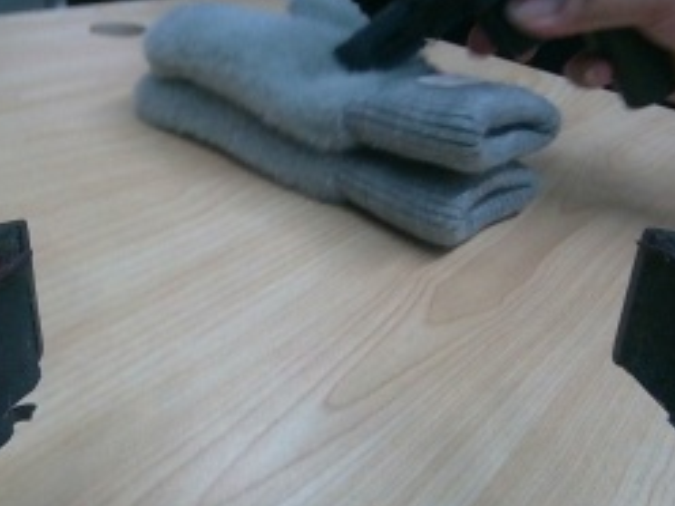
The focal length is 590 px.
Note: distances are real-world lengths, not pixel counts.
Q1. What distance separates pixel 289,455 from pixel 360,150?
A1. about 15.1 cm

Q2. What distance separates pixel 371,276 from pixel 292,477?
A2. about 10.0 cm

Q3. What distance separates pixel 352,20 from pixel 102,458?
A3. about 24.2 cm

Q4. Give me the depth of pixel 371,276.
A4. about 24.3 cm

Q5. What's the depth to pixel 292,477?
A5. about 16.0 cm

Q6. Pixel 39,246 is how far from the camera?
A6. about 22.4 cm

